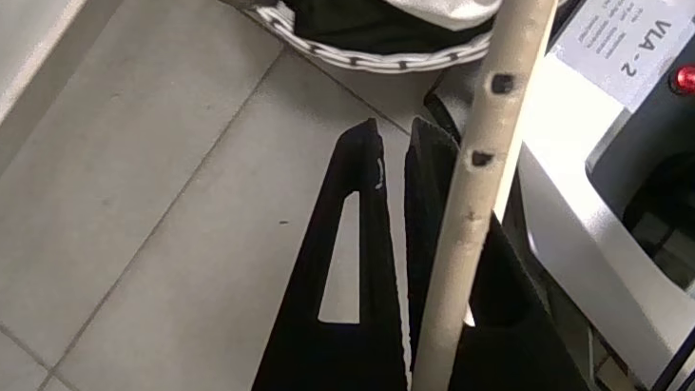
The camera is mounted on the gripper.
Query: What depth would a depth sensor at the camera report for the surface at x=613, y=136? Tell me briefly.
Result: Somewhere near 58.8 centimetres.
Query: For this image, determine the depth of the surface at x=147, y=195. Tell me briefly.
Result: The depth is 90.1 centimetres.
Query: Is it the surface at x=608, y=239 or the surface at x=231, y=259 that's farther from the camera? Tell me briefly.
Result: The surface at x=231, y=259 is further.
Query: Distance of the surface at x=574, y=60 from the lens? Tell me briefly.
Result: 58.3 centimetres, roughly.
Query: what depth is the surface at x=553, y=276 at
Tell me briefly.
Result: 61.1 centimetres.
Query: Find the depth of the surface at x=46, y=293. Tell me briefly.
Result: 92.6 centimetres from the camera.
